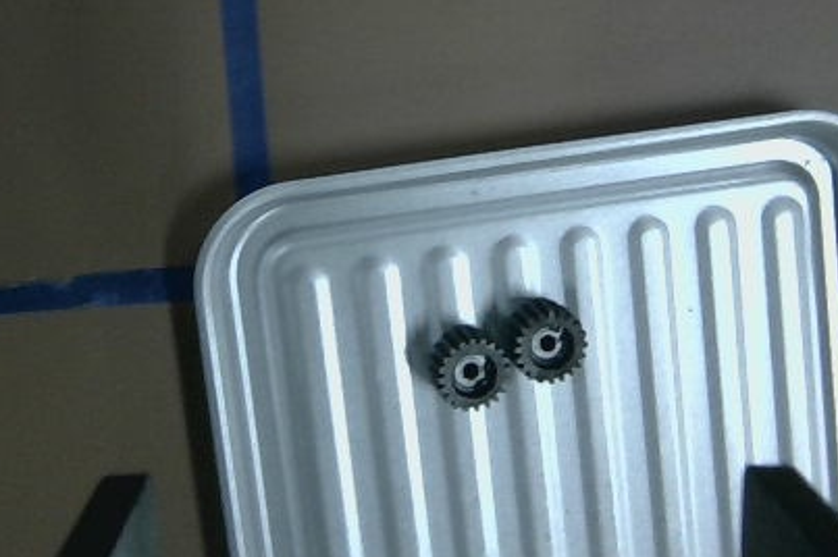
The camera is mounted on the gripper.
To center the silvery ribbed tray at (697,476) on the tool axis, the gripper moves 8.6 centimeters to the right and 5.7 centimeters down.
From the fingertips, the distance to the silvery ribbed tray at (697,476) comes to 16.2 centimeters.
